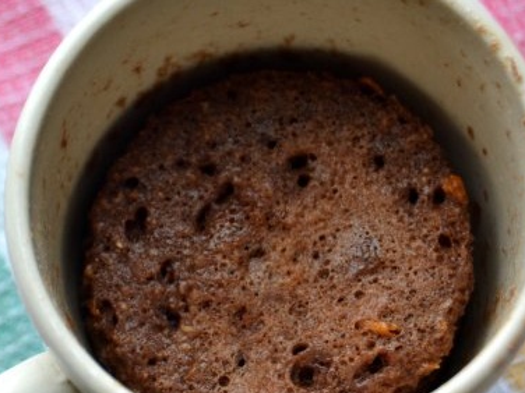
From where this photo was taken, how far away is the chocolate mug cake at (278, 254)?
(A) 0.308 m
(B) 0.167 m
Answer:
A
